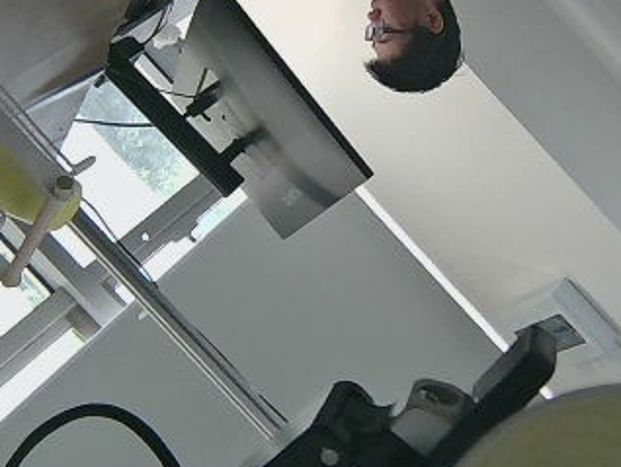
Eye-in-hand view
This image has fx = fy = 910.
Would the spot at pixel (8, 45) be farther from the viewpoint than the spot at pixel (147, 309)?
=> Nope.
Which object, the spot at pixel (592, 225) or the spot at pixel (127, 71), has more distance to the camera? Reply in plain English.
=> For the spot at pixel (592, 225) versus the spot at pixel (127, 71), the deeper object is the spot at pixel (592, 225).
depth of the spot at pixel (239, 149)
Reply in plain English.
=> The spot at pixel (239, 149) lies at roughly 4.4 feet from the camera.
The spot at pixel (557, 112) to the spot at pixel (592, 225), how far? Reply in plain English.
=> The actual distance between the spot at pixel (557, 112) and the spot at pixel (592, 225) is close to 1.1 feet.
